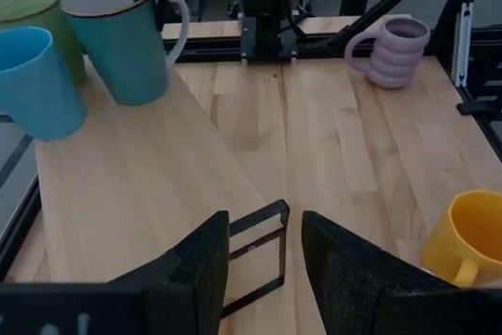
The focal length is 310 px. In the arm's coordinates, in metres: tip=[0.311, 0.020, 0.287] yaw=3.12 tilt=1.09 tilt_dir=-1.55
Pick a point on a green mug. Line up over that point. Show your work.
Green mug: pixel (27, 14)
Where the gripper would land: below the picture
Error right in the picture: about -0.259 m
Error up in the picture: about 0.305 m
Picture right, in the arm's axes = (cos(yaw), sin(yaw)) = (cos(3.12), sin(3.12)) = (-1.000, 0.022)
Picture up, in the arm's axes = (-sin(yaw), cos(yaw)) = (-0.022, -1.000)
Move = error right * picture right + error up * picture up = -0.259 * (-1.000, 0.022) + 0.305 * (-0.022, -1.000) = (0.252, -0.311) m
Goal = tip + move = (0.311, 0.020) + (0.252, -0.311) = (0.563, -0.291) m
Length of the move = sqrt(0.252^2 + (-0.311)^2) = 0.400 m
Lined up to begin with (within 0.02 m)? 0.400 >= 0.02, so no
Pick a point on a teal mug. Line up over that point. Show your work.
Teal mug: pixel (122, 52)
Where the gripper would land: below the picture
Error right in the picture: about -0.147 m
Error up in the picture: about 0.260 m
Picture right, in the arm's axes = (cos(yaw), sin(yaw)) = (cos(3.12), sin(3.12)) = (-1.000, 0.022)
Picture up, in the arm's axes = (-sin(yaw), cos(yaw)) = (-0.022, -1.000)
Move = error right * picture right + error up * picture up = -0.147 * (-1.000, 0.022) + 0.260 * (-0.022, -1.000) = (0.141, -0.263) m
Goal = tip + move = (0.311, 0.020) + (0.141, -0.263) = (0.452, -0.243) m
Length of the move = sqrt(0.141^2 + (-0.263)^2) = 0.298 m
Lined up to begin with (within 0.02 m)? 0.298 >= 0.02, so no
